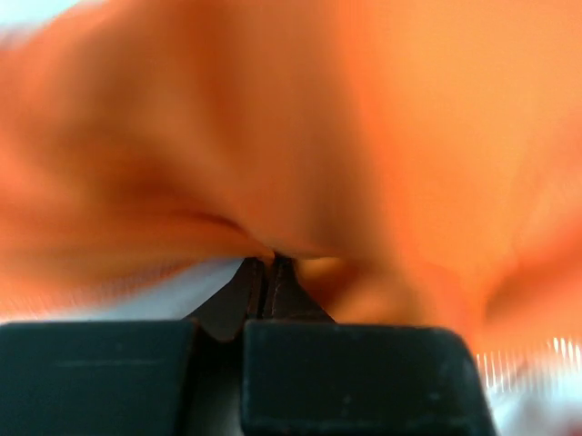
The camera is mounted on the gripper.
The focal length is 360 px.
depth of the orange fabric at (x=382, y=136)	12.1 cm.
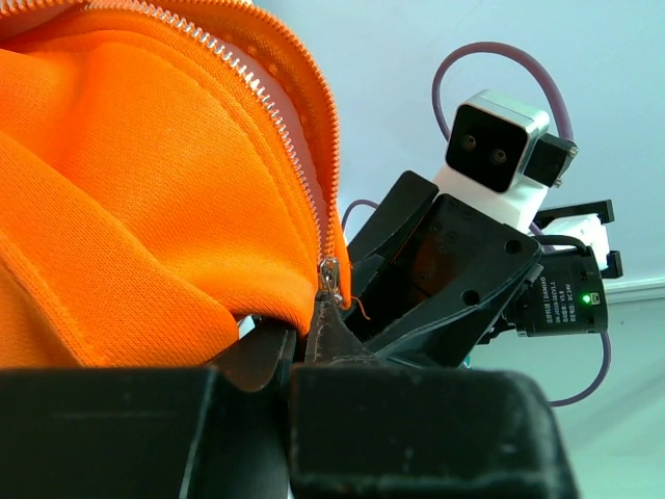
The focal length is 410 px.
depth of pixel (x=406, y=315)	17.4 cm.
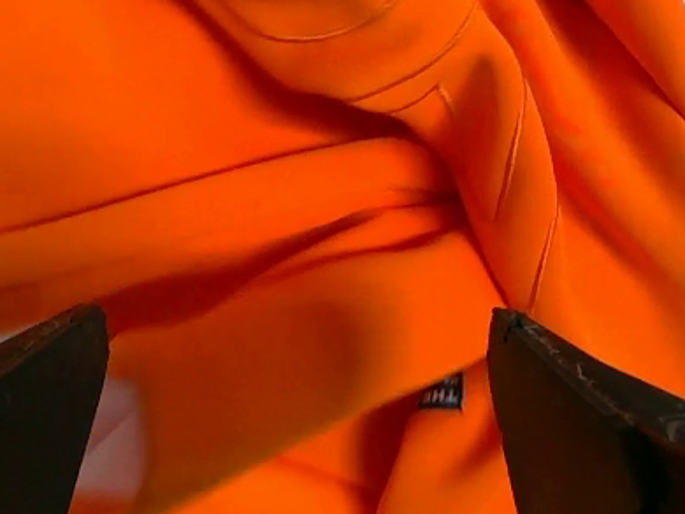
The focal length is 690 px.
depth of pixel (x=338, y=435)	31.9 cm.
